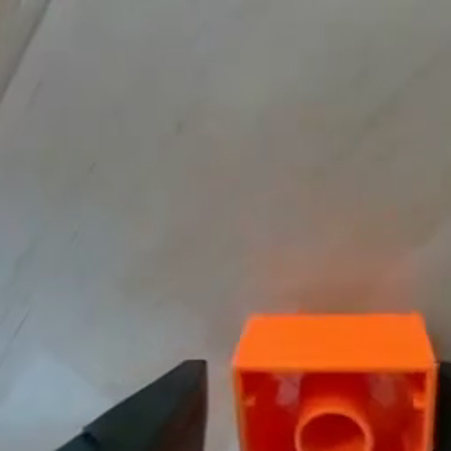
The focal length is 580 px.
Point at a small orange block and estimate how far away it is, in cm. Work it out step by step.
Location: (333, 373)
Opposite edges: (238, 418), (433, 418)
Size in pixels = 433 - 238 = 195 px
Physical size ~ 3.0 cm
Distance from the camera = focal length * physical size / size in pixels = 580 * 3.0 / 195 = 8.9 cm
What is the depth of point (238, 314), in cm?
11.7
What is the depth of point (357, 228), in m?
0.109
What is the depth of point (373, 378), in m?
0.097
